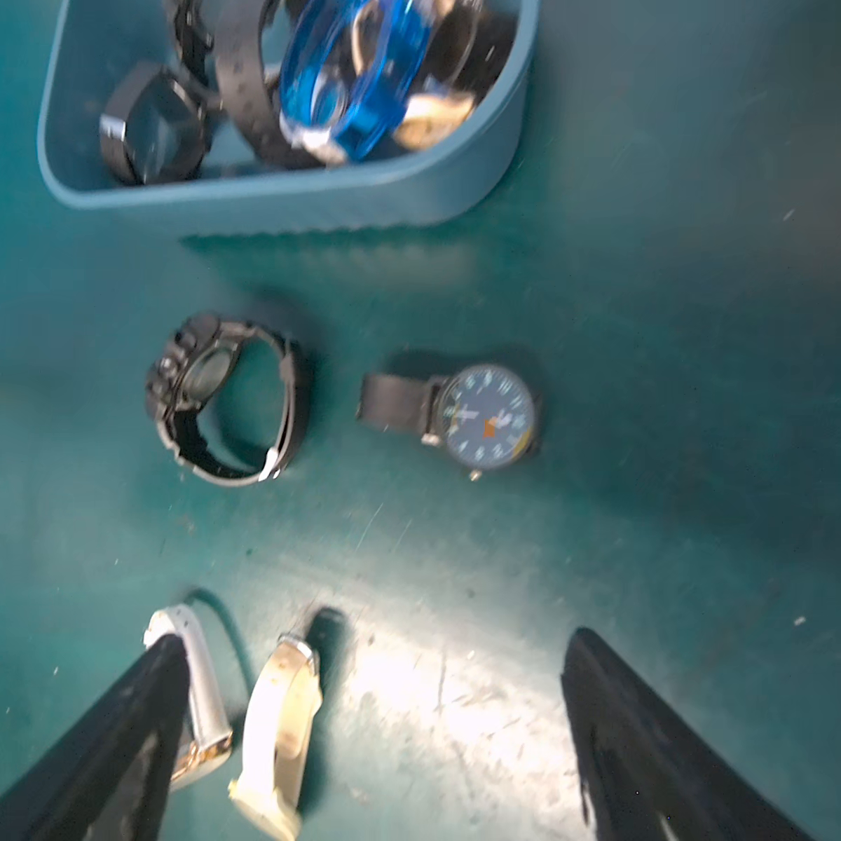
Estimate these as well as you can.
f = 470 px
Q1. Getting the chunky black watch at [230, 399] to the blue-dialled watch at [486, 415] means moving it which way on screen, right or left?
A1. Right

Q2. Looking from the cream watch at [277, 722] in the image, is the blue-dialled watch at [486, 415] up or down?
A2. Up

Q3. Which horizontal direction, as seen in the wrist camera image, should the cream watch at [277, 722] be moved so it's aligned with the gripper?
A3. Right

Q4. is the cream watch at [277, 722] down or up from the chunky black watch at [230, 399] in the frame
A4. Down

